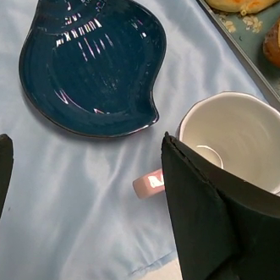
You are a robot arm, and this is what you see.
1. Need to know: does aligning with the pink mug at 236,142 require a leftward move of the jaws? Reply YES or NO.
NO
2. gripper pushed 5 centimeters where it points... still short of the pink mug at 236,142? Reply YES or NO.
YES
